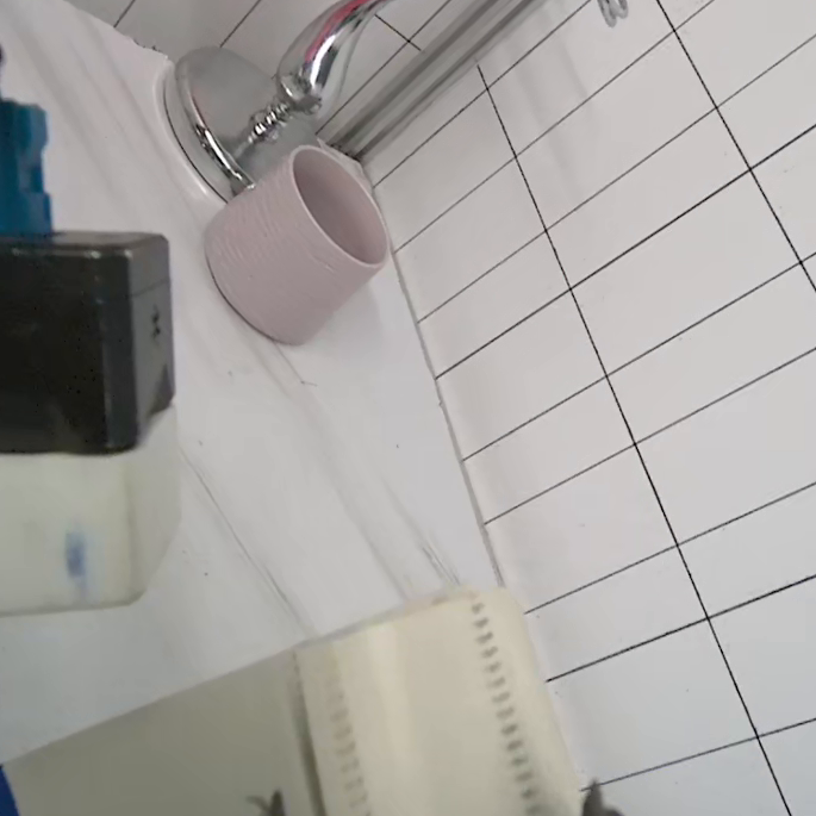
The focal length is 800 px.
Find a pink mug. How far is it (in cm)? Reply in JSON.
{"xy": [299, 242], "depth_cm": 49.9}
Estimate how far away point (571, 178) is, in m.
0.683
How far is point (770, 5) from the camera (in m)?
0.602
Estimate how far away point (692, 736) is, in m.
0.564
